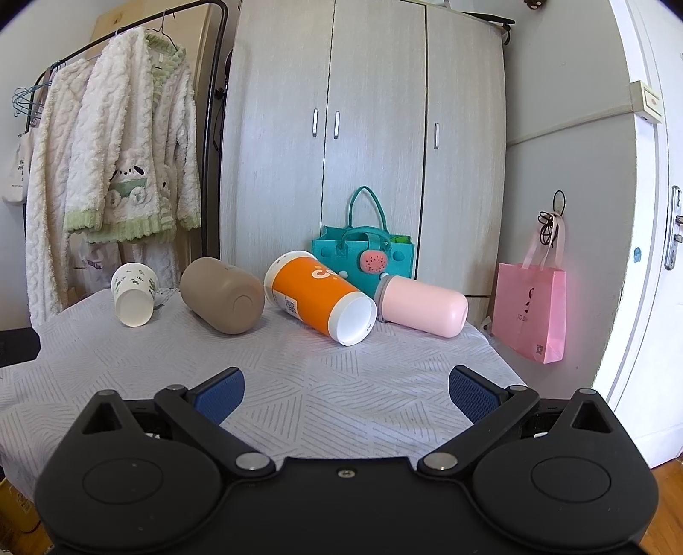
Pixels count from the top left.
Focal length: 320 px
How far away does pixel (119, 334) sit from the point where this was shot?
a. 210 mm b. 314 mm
b

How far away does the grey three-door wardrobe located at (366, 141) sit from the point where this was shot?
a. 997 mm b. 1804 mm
a

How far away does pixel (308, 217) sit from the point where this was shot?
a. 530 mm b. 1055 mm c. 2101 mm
b

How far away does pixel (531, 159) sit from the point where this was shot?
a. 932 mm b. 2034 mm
a

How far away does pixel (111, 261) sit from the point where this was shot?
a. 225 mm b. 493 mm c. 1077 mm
c

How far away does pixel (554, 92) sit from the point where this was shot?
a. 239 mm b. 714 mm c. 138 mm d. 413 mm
b

